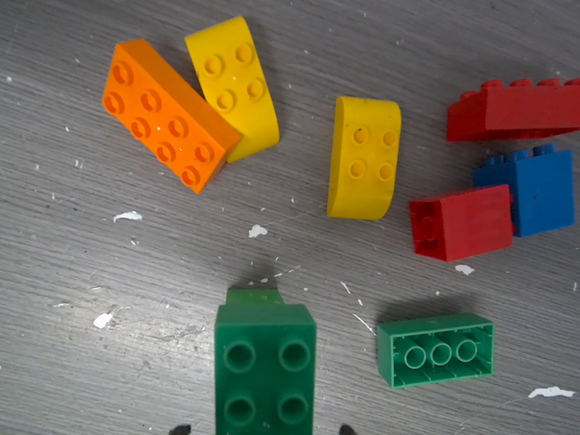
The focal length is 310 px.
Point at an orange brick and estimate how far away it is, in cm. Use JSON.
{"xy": [166, 118], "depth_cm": 14.9}
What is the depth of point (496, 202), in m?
0.164
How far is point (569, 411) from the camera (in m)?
0.225
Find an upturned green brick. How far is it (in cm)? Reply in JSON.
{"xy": [436, 350], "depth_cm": 19.3}
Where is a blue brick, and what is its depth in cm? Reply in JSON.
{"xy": [536, 194], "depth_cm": 16.5}
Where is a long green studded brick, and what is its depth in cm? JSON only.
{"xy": [264, 366], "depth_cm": 8.6}
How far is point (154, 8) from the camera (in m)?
0.167
